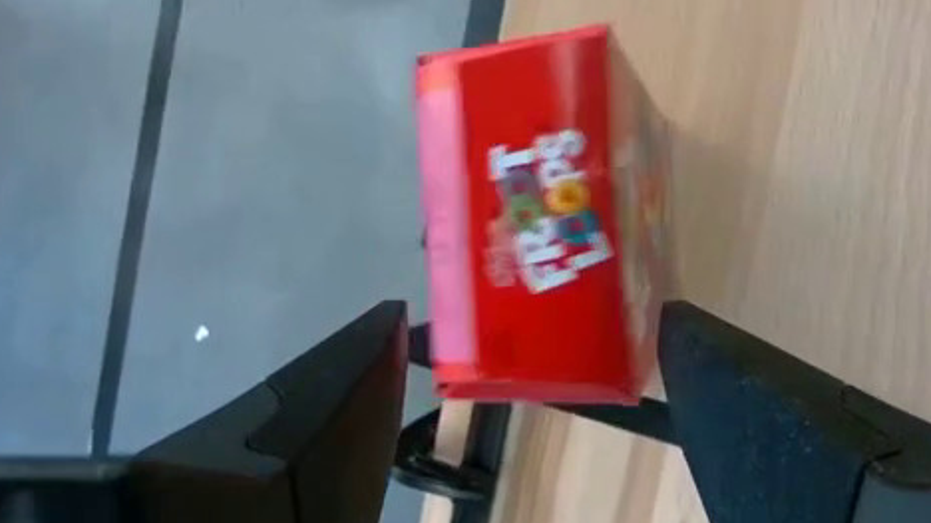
What's the straight-line gap from fingertip to the red cereal box @ (540, 144)?
1) 1.6 cm
2) 5.0 cm
3) 2.3 cm
4) 3.4 cm
4
